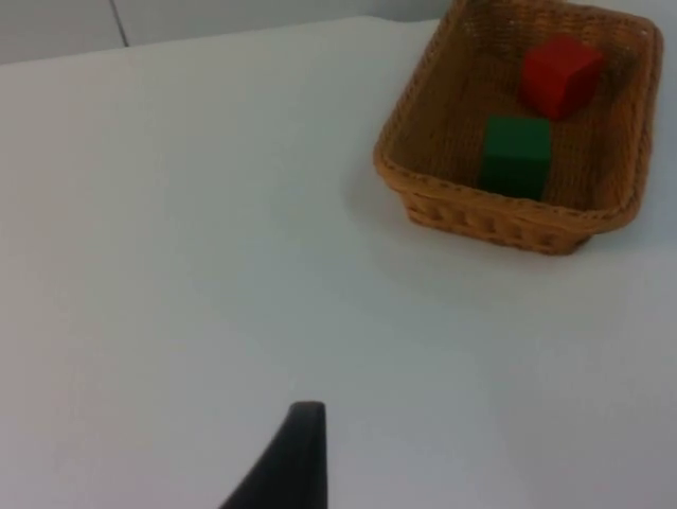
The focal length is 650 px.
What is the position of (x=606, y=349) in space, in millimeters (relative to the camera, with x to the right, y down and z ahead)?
(186, 66, 453)

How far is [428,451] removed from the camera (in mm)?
408

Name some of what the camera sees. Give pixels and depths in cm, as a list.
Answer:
- basket [498,217]: 47.0 cm
- red cube [560,74]: 56.2 cm
- green cube [516,156]: 49.0 cm

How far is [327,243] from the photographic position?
0.525 m

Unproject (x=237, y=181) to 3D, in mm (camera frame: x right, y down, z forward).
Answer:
(-89, -64, 574)

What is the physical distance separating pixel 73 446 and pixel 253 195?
0.246m

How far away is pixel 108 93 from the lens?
0.664m

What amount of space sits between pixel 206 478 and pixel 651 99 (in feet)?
1.458

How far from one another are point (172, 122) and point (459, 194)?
0.309 m

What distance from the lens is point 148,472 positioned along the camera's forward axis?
40.5cm

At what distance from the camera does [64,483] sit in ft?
1.319

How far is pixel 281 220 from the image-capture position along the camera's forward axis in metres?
0.543

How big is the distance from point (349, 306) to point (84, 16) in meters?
0.439

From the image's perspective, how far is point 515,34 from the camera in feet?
2.135

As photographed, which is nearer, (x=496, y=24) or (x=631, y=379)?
(x=631, y=379)

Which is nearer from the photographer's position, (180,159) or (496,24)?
(180,159)

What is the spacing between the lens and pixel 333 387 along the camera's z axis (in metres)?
0.439

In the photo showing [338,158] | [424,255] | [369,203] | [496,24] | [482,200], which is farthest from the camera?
[496,24]
